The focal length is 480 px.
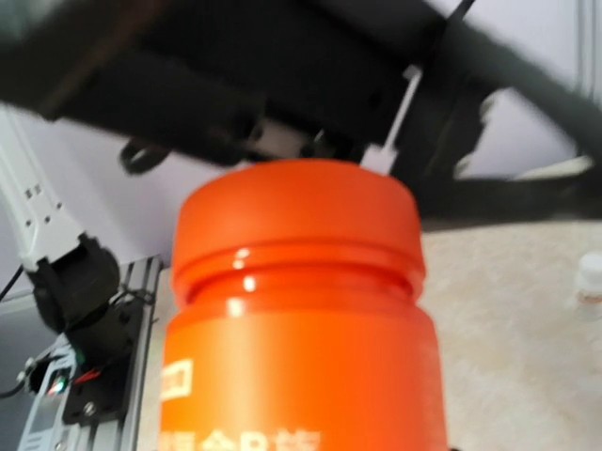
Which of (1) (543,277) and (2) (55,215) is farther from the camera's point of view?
(1) (543,277)

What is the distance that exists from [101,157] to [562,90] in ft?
2.091

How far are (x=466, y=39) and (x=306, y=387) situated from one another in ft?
0.365

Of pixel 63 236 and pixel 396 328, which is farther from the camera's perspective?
pixel 63 236

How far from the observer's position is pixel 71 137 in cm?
62.1

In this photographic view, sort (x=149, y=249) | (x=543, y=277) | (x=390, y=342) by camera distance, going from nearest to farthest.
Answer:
(x=390, y=342) → (x=543, y=277) → (x=149, y=249)

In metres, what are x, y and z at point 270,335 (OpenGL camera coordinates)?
(-0.004, -0.015, -0.065)

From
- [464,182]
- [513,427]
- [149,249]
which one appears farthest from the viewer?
[149,249]

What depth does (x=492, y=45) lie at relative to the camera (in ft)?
0.399

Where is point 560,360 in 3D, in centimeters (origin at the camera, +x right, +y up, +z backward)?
(23.6, -12.0, -38.9)

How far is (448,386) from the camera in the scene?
15.62 inches

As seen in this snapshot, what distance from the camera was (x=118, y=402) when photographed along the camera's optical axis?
1.453 feet

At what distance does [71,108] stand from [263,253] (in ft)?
0.175

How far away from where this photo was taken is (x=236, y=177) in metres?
0.079

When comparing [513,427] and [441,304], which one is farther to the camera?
[441,304]

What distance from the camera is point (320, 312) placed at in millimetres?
66

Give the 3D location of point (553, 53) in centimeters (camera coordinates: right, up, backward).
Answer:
(41.3, 27.8, -69.1)

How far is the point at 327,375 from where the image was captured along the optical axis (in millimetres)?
62

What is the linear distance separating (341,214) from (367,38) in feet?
0.244

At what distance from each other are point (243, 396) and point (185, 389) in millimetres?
11

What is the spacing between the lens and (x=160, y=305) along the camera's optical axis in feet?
1.980

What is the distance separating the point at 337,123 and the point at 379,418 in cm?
9.2

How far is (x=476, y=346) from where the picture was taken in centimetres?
43.0
